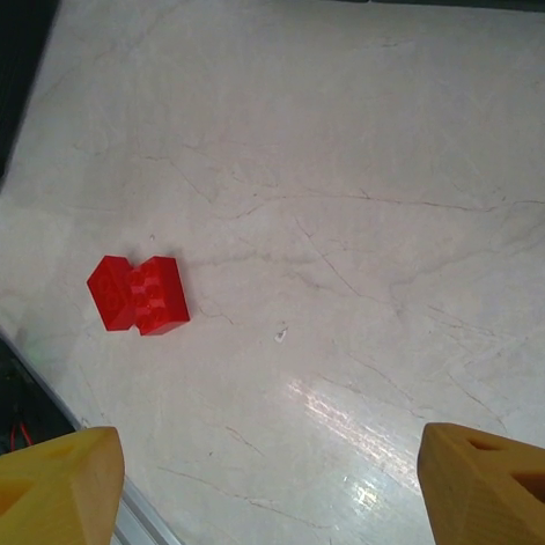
the red lego at (157,300) horizontal offset from tool tip: left 7.2 cm
